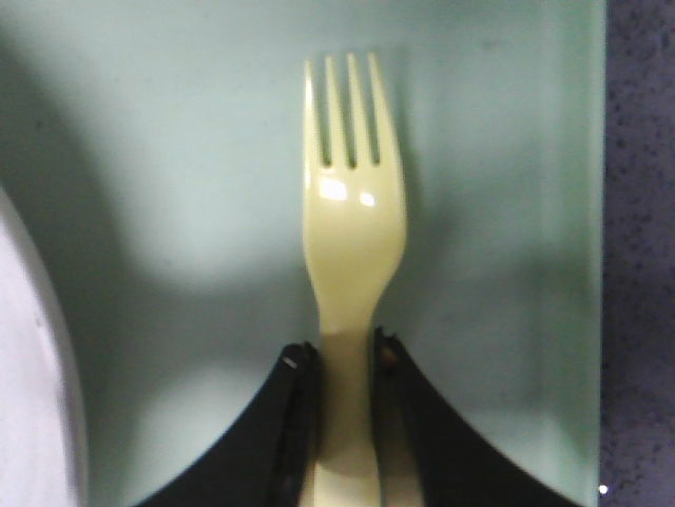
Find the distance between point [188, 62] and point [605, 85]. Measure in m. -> 0.101 metres.
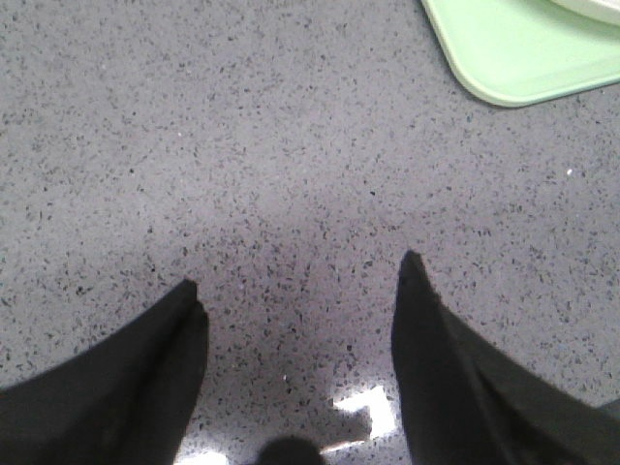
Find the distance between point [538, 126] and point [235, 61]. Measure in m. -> 0.173 metres.
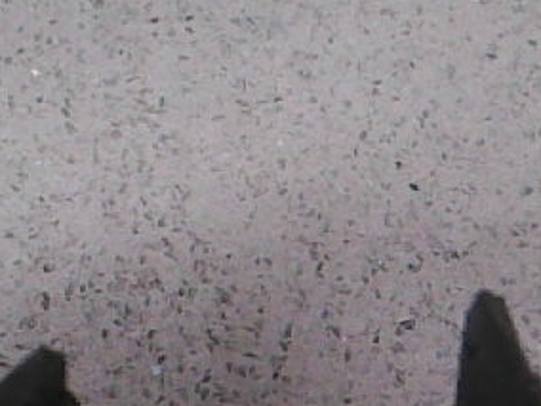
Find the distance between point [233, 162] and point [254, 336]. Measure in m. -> 0.047 metres.
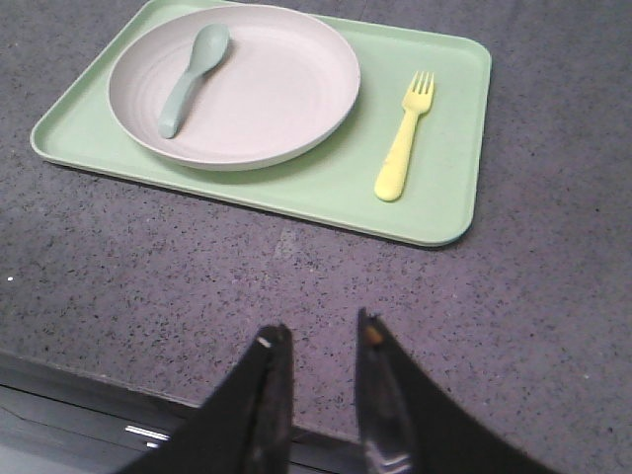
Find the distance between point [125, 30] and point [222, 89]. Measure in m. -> 0.138 metres.
